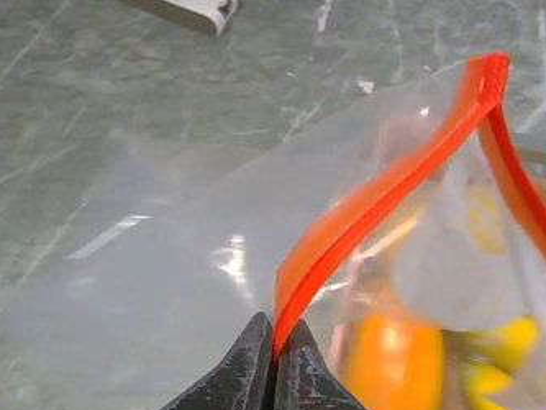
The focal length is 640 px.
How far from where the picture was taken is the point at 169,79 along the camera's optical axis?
0.535m

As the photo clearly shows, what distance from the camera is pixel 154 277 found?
0.470 m

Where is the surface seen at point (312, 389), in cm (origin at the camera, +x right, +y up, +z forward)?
(0.6, -3.0, 10.3)

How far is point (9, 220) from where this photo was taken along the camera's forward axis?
492mm

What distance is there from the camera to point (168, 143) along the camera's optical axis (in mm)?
512

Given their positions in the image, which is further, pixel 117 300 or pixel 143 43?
pixel 143 43

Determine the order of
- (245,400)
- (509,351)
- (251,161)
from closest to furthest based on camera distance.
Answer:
(245,400) < (509,351) < (251,161)

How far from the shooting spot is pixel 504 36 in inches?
21.28

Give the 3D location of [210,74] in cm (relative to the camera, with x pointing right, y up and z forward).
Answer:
(-5.0, 10.5, 53.5)

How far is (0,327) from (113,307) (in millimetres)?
81

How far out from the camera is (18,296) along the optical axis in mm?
468

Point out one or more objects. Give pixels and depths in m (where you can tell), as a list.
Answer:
- zipper (364, 197)
- zip-top bag (156, 274): 0.471 m

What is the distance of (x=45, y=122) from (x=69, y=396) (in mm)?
217

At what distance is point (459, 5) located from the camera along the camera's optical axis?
55.4cm

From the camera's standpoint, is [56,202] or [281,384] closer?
[281,384]

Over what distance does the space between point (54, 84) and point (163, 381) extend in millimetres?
259

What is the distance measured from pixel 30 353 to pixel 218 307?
13.5 cm

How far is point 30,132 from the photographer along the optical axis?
0.521 metres
